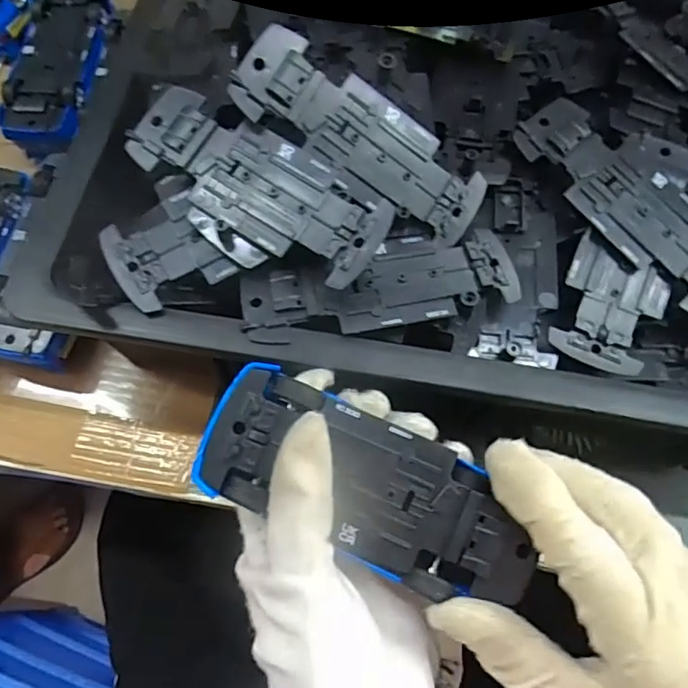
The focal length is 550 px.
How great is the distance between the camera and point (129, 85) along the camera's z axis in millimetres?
302

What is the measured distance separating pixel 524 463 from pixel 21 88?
402 mm

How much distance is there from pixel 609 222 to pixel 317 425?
0.183 m

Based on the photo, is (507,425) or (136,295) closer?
(136,295)

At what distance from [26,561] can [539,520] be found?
3.206ft

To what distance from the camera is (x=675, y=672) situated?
0.161 m

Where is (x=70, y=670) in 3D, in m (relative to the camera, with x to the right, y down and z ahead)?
(-0.301, 0.358, 0.609)

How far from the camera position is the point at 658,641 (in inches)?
6.52

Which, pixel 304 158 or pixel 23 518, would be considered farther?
pixel 23 518

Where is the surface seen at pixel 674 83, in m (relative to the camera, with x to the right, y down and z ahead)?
(0.195, -0.154, 0.326)

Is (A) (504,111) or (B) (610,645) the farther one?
(A) (504,111)

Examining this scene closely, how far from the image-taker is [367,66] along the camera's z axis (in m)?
0.280

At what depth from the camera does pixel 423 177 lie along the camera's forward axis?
26.9 centimetres

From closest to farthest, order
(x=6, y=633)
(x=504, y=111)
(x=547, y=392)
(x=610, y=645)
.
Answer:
(x=610, y=645), (x=547, y=392), (x=504, y=111), (x=6, y=633)

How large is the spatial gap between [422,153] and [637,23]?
200 mm

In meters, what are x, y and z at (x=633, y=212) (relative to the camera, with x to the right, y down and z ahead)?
(0.144, -0.065, 0.276)

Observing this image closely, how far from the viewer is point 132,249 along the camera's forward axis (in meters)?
0.250

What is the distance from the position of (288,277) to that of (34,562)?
917 mm

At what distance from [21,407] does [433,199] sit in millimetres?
263

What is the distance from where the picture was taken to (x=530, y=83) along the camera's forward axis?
33.5 centimetres

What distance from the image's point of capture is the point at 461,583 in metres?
0.204

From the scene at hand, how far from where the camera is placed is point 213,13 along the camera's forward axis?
0.317m

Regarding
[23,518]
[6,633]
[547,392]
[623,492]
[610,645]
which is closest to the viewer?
[610,645]
